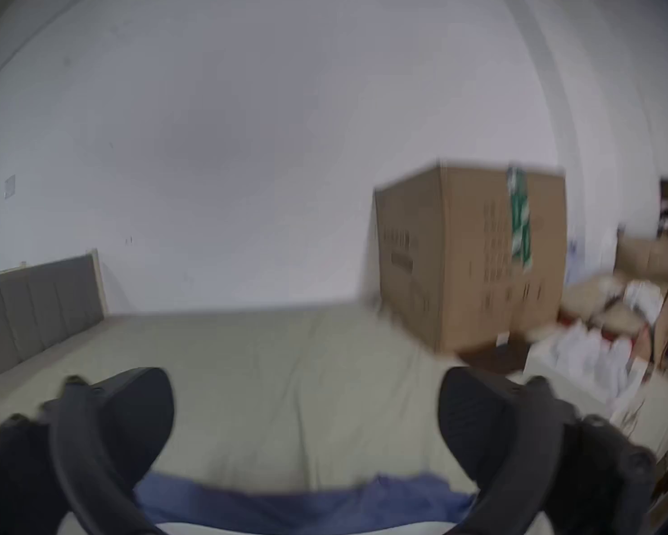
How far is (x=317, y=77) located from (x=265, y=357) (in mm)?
1225

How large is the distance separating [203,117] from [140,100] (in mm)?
448

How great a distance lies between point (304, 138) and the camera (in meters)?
1.061

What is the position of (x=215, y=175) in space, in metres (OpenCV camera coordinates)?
(-0.540, -0.423, 1.041)

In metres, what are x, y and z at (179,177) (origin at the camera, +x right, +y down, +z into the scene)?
(-0.728, -0.430, 1.015)

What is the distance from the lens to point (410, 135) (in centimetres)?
110.3

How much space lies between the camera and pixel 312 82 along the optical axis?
100.9cm

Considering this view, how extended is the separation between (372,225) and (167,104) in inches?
48.04

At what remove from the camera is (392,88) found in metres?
1.050

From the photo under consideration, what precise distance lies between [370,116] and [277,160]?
0.494 m

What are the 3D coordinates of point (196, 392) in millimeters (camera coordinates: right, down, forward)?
(-326, 312, 519)

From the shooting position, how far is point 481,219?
58.1 centimetres

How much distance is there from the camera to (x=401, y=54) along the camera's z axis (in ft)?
3.315

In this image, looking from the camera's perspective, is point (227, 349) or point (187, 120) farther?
point (187, 120)

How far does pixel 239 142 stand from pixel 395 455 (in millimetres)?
1239

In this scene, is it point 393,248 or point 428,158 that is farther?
point 428,158

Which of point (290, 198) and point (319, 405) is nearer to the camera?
point (319, 405)

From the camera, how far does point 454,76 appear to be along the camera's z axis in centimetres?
105.7

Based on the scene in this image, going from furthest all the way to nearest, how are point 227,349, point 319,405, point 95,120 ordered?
point 95,120, point 227,349, point 319,405

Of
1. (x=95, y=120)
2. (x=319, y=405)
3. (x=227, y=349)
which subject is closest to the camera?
(x=319, y=405)

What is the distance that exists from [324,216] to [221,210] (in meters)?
0.478

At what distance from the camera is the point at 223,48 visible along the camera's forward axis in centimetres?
90.7

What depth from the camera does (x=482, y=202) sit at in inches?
22.59
